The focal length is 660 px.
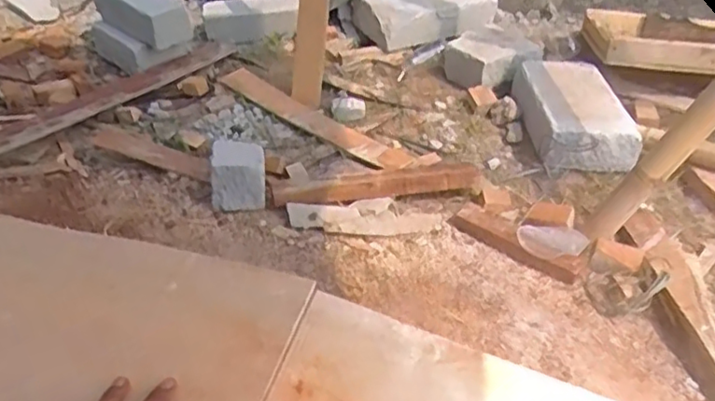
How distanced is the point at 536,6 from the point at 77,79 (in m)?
1.328

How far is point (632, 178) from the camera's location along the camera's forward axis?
1151 mm

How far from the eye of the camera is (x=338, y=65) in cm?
169.3

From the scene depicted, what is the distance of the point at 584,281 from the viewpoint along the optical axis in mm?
1129

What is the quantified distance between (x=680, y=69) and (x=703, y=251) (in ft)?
1.897

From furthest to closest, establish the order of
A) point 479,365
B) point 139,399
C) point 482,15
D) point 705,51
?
1. point 482,15
2. point 705,51
3. point 479,365
4. point 139,399

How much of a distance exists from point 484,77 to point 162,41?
0.835 meters

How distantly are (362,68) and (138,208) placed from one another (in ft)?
2.438

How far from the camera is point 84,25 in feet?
6.168

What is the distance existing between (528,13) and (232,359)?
172.7 centimetres

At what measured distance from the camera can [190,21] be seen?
1725mm

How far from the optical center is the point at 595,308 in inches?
42.37

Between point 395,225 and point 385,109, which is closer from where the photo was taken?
point 395,225

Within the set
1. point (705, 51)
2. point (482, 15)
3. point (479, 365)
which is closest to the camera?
point (479, 365)

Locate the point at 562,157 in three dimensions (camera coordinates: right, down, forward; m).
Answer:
(0.436, -0.092, 1.401)

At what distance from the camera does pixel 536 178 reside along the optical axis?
140.3 cm

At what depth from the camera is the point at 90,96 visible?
1479 mm

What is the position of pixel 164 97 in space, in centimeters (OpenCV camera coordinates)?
(-44.9, -24.0, 153.2)

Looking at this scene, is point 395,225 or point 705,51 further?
point 705,51

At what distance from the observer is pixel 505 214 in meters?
1.265

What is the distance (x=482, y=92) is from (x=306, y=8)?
487 millimetres

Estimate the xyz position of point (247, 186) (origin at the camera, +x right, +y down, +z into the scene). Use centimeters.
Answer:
(-19.8, -2.4, 118.9)

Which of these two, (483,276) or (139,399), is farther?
(483,276)
